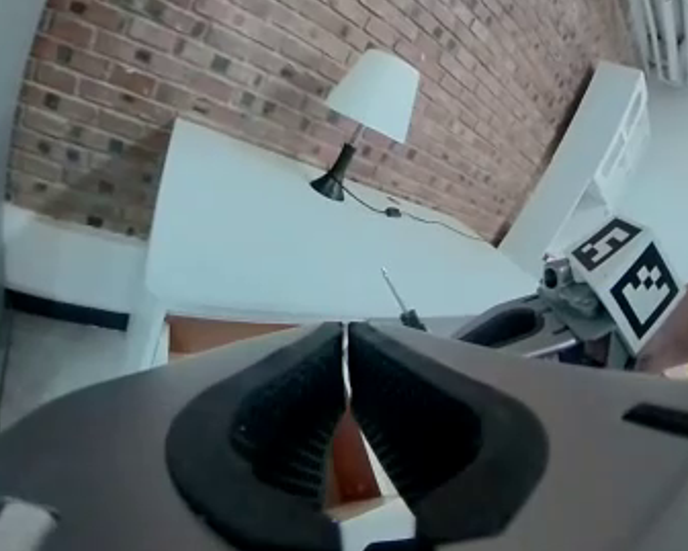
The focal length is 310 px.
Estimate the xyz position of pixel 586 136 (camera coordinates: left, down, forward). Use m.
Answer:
(-1.346, -0.658, 1.314)

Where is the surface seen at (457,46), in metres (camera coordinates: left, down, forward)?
(-0.418, -0.777, 0.841)

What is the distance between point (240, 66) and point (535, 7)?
49.84 inches

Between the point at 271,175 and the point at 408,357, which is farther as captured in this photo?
the point at 271,175

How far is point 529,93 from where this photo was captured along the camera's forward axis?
1157 mm

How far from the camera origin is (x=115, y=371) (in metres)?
0.869

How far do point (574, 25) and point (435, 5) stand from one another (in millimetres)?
1015

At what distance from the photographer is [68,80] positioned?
1.558 ft

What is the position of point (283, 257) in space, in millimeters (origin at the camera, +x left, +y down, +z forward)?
(86, -24, 443)

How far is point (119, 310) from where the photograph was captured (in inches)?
36.27

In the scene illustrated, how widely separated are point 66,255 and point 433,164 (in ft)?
4.318

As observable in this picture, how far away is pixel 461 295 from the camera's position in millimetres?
648

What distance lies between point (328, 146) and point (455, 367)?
3.059 ft

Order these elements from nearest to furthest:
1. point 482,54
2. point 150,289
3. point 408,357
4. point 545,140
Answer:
point 408,357
point 150,289
point 482,54
point 545,140

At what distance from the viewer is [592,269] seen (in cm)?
19.9

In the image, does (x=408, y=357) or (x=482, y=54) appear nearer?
(x=408, y=357)

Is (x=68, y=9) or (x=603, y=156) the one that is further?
(x=603, y=156)

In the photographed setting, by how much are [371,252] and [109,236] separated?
75.1cm

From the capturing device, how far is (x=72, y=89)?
492 millimetres

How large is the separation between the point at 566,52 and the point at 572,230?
131.0 centimetres

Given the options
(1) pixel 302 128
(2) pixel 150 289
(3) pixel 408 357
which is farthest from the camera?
(1) pixel 302 128

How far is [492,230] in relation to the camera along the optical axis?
1.734m

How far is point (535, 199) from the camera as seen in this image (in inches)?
61.99
